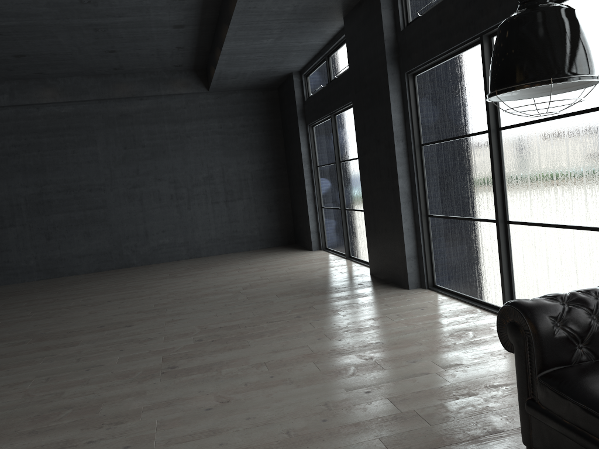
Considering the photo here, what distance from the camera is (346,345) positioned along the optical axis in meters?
4.68

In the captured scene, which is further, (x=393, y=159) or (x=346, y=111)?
(x=346, y=111)

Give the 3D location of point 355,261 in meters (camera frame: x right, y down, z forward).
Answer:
(0.98, 0.74, 9.12)

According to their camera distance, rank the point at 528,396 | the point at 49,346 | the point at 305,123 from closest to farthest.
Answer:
1. the point at 528,396
2. the point at 49,346
3. the point at 305,123

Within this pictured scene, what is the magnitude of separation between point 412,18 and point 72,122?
8296mm

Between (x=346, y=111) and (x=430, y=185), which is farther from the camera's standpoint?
(x=346, y=111)

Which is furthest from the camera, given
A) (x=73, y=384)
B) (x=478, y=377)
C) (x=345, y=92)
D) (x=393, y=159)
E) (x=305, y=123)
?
(x=305, y=123)

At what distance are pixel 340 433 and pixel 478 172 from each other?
10.4ft

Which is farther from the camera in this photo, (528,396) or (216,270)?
(216,270)

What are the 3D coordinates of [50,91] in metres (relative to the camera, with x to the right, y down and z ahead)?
(-5.36, -2.76, 11.18)

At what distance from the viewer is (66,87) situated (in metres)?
11.3

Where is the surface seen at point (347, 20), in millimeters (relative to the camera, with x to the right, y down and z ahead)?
(692, -2857, 7440)

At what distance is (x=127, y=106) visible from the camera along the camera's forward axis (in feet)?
38.4

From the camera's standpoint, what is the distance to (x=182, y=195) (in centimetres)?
1209

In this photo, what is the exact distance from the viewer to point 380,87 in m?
6.63

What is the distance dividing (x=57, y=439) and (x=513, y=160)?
4.24 metres

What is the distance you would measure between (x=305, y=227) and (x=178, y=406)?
26.1 ft

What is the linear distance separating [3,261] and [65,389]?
8.23m

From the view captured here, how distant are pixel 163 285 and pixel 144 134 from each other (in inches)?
173

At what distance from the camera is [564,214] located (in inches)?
163

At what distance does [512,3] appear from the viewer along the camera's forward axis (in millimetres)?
4263

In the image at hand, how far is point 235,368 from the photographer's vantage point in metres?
4.40

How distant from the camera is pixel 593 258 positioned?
3903mm
